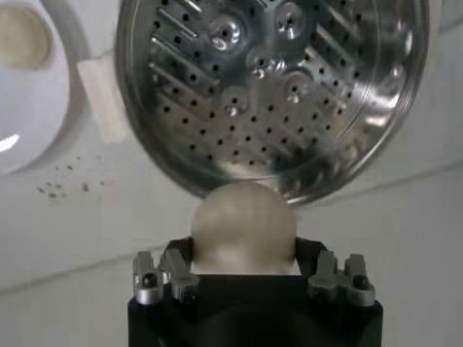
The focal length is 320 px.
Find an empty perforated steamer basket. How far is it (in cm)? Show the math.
Location: (158, 77)
Edge pixels: (123, 97), (414, 97)
Apparent size = 414 - 123 = 291 px
Physical size ≈ 29.6 cm
Distance from the camera = focal length · physical size / apparent size = 320 · 29.6 / 291 = 32.5 cm
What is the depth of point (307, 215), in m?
0.614
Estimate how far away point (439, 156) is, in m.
0.638
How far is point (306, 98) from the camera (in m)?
0.390
